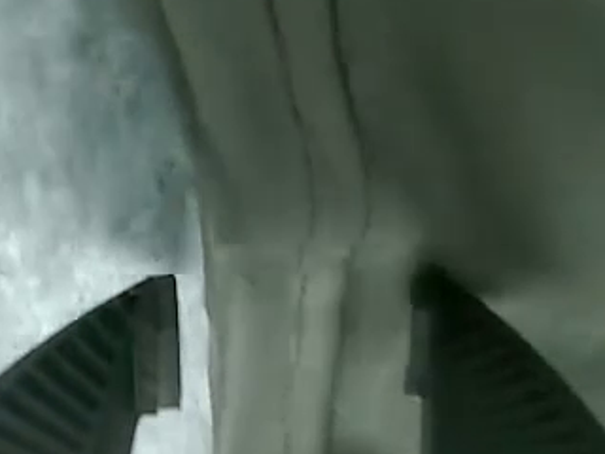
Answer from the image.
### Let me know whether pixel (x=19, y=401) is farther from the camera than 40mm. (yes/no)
Yes.

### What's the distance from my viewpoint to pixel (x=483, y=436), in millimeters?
98mm.

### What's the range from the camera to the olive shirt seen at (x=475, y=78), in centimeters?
11.1cm.

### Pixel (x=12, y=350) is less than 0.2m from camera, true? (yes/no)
Yes.

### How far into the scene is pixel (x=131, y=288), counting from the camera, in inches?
4.9in.

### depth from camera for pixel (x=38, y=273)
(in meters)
0.127m.

